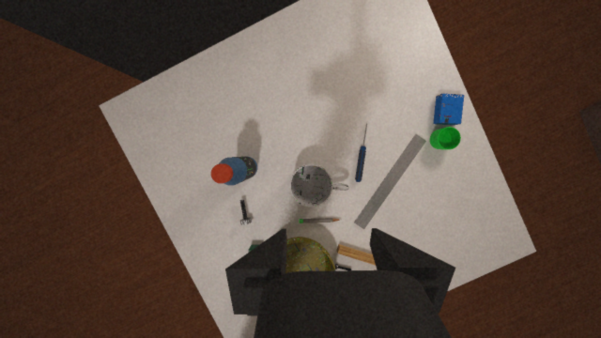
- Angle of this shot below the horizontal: 86 degrees
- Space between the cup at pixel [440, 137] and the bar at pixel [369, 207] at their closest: 0.8 cm
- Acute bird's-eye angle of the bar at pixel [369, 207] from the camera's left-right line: 56 degrees
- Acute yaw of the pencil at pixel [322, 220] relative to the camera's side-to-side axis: 2 degrees
